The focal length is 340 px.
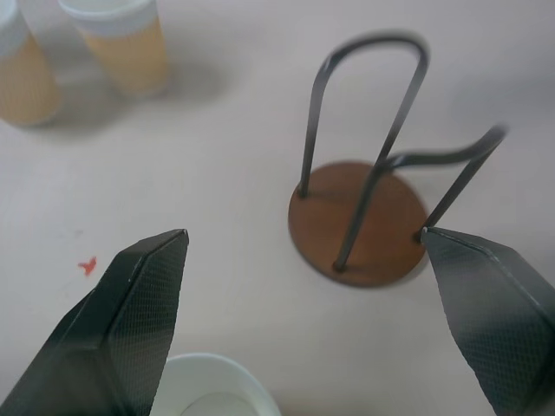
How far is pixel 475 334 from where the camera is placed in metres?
0.08

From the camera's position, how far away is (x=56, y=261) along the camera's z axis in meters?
0.23

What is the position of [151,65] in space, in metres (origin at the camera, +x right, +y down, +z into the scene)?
(-0.106, -0.125, 0.297)

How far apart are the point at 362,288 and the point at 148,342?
0.18 meters

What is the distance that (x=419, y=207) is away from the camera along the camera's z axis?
0.25 meters

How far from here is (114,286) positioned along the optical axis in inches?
2.61

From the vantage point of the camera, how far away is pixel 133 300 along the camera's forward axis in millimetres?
65

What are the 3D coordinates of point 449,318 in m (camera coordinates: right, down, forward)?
(0.046, 0.028, 0.087)

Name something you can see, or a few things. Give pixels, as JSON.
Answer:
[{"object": "holder", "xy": [361, 217]}]

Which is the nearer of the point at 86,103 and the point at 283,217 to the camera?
the point at 283,217

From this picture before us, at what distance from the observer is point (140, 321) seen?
2.66 inches

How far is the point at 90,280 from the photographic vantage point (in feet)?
0.75

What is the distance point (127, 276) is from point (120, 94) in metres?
0.30

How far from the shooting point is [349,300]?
0.729 feet

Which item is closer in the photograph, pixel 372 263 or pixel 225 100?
pixel 372 263

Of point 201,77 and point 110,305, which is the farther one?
point 201,77

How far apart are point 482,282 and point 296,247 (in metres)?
0.17
